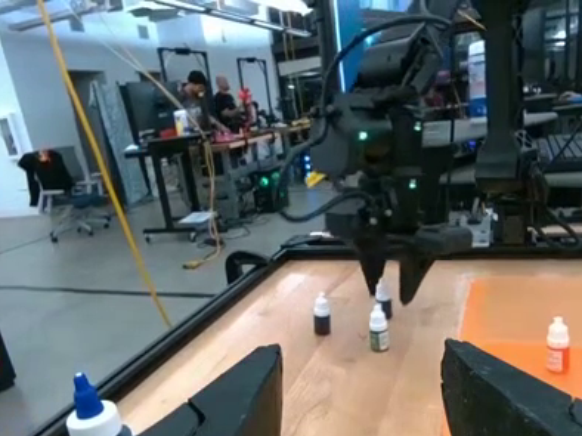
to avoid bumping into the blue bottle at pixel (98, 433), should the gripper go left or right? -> right
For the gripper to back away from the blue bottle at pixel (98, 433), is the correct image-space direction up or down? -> up
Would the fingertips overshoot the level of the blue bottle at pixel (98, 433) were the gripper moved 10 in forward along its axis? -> yes
